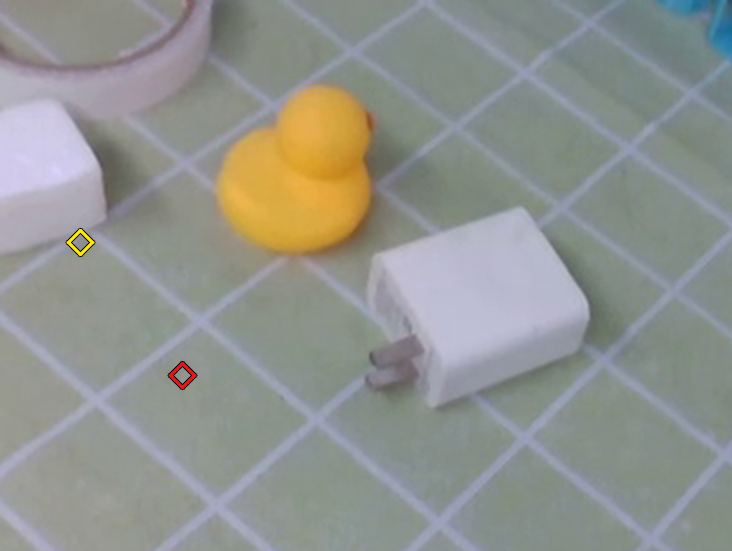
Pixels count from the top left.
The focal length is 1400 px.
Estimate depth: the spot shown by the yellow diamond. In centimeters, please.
44.7 centimeters.
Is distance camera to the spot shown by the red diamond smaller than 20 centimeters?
No.
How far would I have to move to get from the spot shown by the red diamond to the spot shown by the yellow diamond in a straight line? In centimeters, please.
5.7 centimeters.
